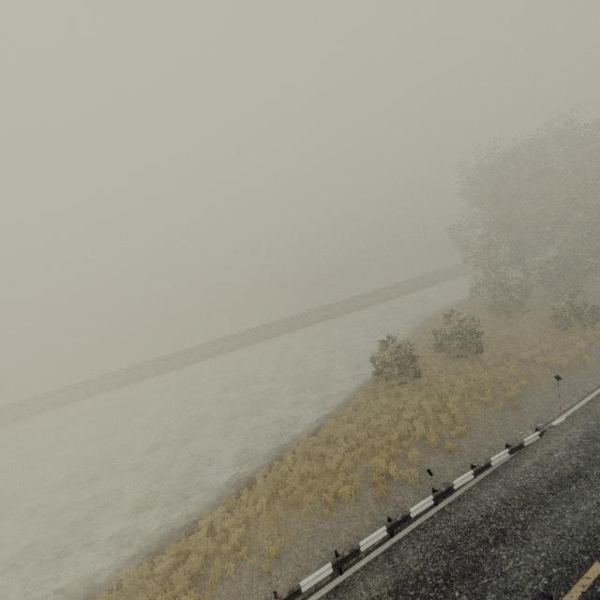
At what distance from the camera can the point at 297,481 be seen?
13219 mm

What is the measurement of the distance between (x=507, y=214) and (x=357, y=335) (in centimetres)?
1765

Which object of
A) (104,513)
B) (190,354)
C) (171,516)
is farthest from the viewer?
(190,354)

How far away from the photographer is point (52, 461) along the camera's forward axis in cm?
2125

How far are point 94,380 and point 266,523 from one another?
105 feet

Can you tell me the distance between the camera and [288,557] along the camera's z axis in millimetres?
10164

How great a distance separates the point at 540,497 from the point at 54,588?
17959mm

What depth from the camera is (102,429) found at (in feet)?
80.1

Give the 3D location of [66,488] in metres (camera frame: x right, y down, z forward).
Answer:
(-13.75, 11.11, 17.64)

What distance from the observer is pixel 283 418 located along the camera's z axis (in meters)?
19.5

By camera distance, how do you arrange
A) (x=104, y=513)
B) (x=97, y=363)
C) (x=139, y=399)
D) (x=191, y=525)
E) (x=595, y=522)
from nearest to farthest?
(x=595, y=522)
(x=191, y=525)
(x=104, y=513)
(x=139, y=399)
(x=97, y=363)

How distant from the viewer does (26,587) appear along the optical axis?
11.8 meters

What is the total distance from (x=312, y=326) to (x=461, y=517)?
98.0 feet

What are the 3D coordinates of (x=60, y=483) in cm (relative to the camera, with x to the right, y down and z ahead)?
(-1465, 1121, 1834)

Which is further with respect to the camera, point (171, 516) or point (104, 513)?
point (104, 513)

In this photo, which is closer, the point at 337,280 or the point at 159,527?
the point at 159,527

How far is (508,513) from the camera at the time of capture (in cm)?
973

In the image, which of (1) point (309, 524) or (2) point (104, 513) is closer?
(1) point (309, 524)

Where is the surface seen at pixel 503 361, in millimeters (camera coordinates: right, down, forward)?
(13233, 3985, 19469)
